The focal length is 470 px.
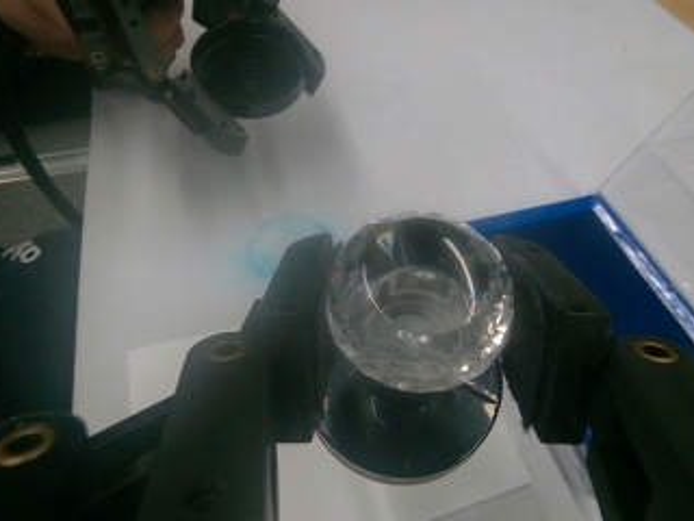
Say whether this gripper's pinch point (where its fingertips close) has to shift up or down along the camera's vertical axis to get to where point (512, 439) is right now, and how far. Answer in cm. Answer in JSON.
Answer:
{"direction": "down", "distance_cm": 6.8}

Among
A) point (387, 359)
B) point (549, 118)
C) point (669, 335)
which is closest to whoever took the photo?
point (387, 359)

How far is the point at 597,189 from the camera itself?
11.07 inches

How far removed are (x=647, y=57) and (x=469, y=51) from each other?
0.492 ft

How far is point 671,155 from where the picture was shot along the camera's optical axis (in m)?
0.302

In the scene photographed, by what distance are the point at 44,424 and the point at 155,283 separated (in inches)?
7.26

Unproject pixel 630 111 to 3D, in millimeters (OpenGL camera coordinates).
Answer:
(206, 108, -329)

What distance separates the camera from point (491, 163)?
293 mm

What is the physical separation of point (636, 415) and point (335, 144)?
26.4cm

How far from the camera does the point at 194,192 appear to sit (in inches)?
10.85

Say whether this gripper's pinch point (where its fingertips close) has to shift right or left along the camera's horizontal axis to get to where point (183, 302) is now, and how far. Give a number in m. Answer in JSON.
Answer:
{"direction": "left", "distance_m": 0.094}

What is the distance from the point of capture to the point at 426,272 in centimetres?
9.3

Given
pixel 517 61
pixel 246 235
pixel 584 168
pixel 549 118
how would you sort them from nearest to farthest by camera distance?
pixel 246 235 → pixel 584 168 → pixel 549 118 → pixel 517 61

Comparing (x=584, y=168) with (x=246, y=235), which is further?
(x=584, y=168)

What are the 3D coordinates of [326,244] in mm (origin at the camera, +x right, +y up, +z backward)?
(-4, 4, -107)

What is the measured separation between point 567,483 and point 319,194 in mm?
188

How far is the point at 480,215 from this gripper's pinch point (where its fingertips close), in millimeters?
170

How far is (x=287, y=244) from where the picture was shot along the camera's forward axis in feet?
0.829

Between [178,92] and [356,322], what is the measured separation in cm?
18.0

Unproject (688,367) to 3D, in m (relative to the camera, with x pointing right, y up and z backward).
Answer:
(0.048, -0.015, -0.064)

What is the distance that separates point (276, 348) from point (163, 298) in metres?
0.174

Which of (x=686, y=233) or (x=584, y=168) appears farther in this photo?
(x=584, y=168)

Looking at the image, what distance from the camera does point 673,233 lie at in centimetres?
26.2

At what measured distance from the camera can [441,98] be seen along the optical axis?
0.331m

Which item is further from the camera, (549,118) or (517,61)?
(517,61)

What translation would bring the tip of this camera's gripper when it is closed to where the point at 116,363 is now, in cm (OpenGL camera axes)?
(-11.7, -3.9, -10.1)

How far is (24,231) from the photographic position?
1.078m
